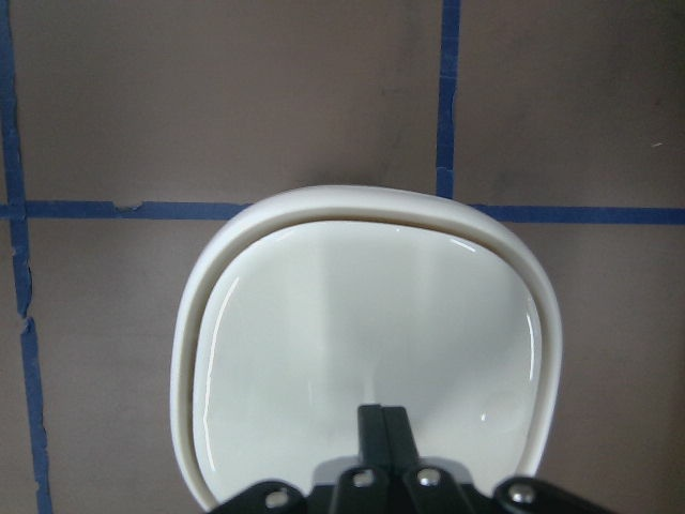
Tell me if the spot at pixel column 656, row 35 is beyond 30 in from the camera. -> no
Looking at this photo, what's the depth of the spot at pixel column 278, row 48? Give it in inches. -> Close to 10.5 in.
camera distance: the spot at pixel column 47, row 29 less than the spot at pixel column 301, row 324? -> no
Where along the depth axis is the spot at pixel column 489, row 285, counting from the camera? Give it in inches. -> 6.4 in.
How far does the spot at pixel column 279, row 229 lie from the point of view of this shot? Give it in inches. -> Estimated at 6.4 in.
Check: the spot at pixel column 477, row 304 nearer than 10 in to camera? -> yes
How far from the spot at pixel column 279, row 229 is the spot at pixel column 278, row 48? Give it in inches. -> About 5.8 in.
